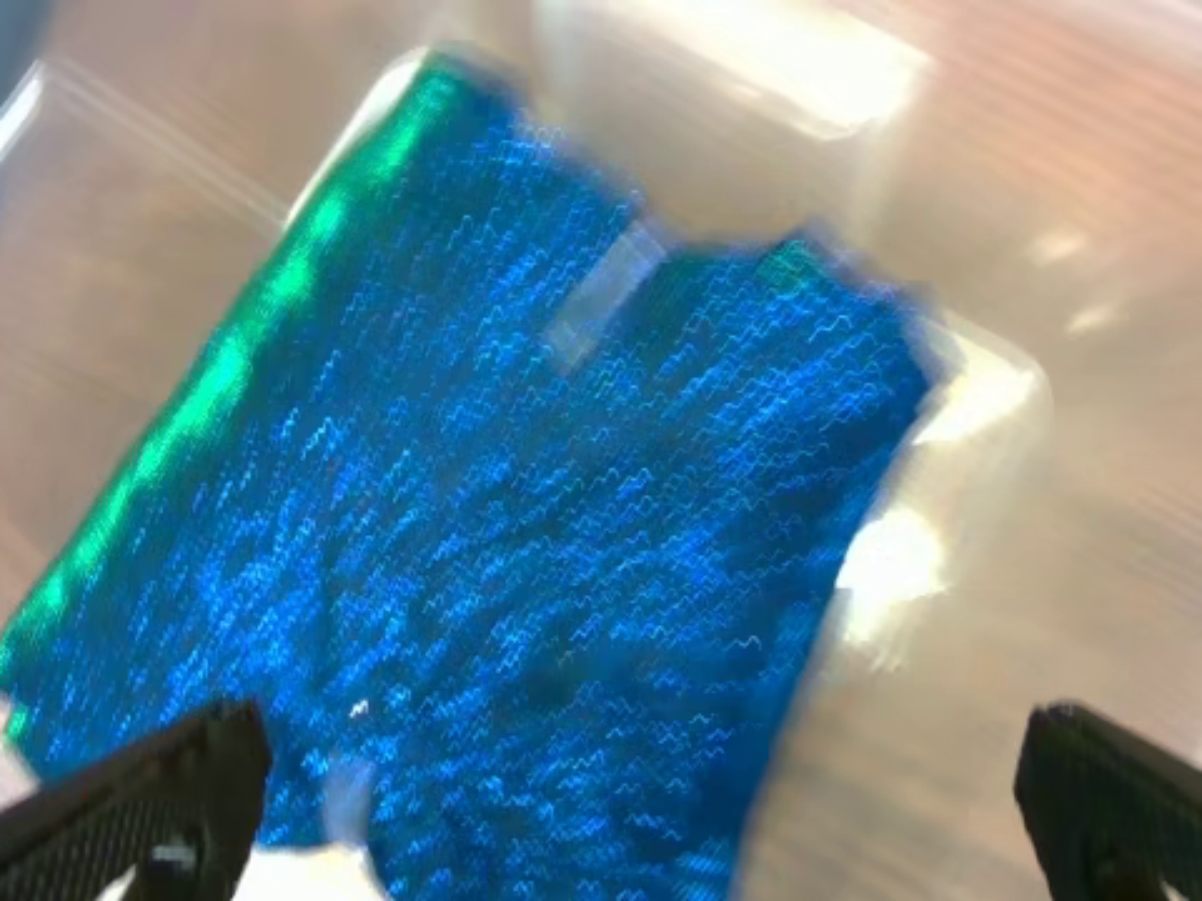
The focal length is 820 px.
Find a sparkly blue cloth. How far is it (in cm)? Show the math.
Location: (467, 541)
Opposite edges: (182, 386), (791, 690)
Apparent size = √((791 - 182)² + (690 - 386)²) = 681 px
Physical size ≈ 19.6 cm
Distance = focal length · physical size / apparent size = 820 · 19.6 / 681 = 23.6 cm
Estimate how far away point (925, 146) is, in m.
0.272
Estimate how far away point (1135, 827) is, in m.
0.073
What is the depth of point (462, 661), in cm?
22.0
